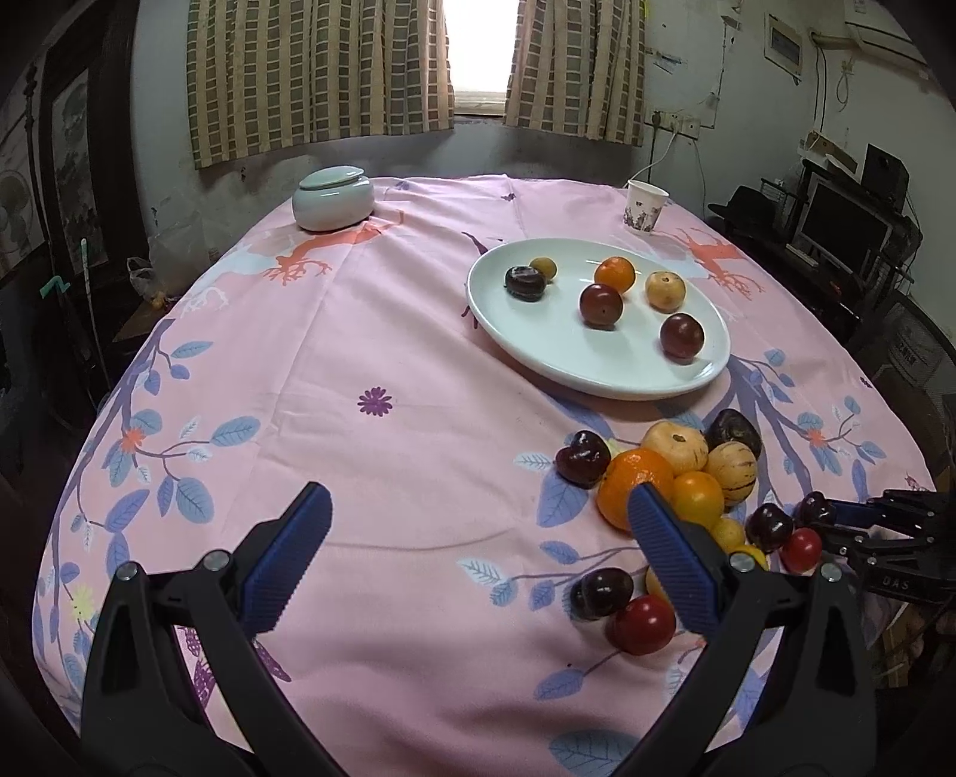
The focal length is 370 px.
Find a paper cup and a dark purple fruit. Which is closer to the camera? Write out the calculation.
Paper cup: pixel (645, 201), depth ≈ 49.3 cm
Dark purple fruit: pixel (582, 462), depth ≈ 20.5 cm
Compare the depths: 20.5 < 49.3
Closer: dark purple fruit
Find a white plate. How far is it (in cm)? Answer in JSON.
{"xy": [622, 363], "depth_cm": 29.0}
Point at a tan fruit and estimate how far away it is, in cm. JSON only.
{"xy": [679, 443], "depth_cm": 20.0}
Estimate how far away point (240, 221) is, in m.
1.066
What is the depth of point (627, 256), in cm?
39.9
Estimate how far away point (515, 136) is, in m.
1.029
